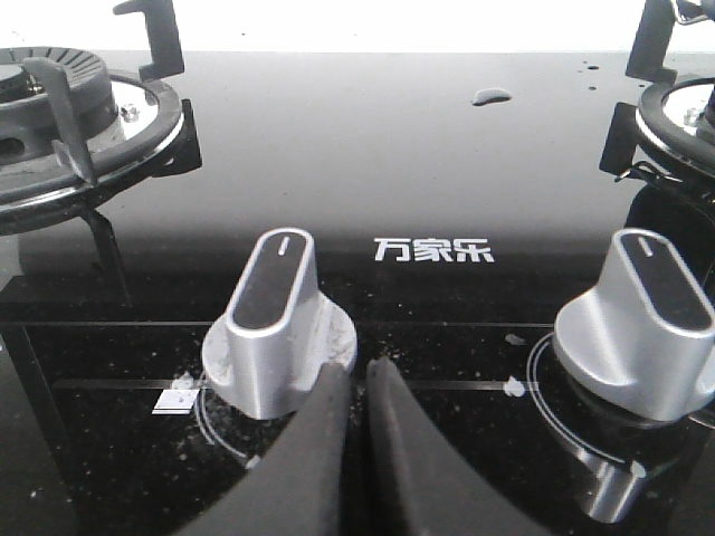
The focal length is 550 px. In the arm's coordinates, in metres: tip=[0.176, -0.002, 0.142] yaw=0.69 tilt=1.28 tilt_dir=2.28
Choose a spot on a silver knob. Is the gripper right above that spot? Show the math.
Silver knob: pixel (277, 318)
Where the gripper would land: (358, 487)
Gap right in the image ≈ -0.018 m
Gap up in the image ≈ 0.019 m
Image right, in the arm's axes = (cos(yaw), sin(yaw)) = (cos(0.69), sin(0.69)) = (0.771, 0.637)
Image up, in the arm's axes = (-sin(yaw), cos(yaw)) = (-0.637, 0.771)
Move = gap right × image right + gap up × image up = -0.018 × (0.771, 0.637) + 0.019 × (-0.637, 0.771) = (-0.026, 0.003) m
Goal = tip + move = (0.176, -0.002) + (-0.026, 0.003) = (0.150, 0.001) m
Length of the move = √((-0.026)² + 0.003²) = 0.026 m
Lined up (within 0.02 m)? 0.026 ≥ 0.02, so no
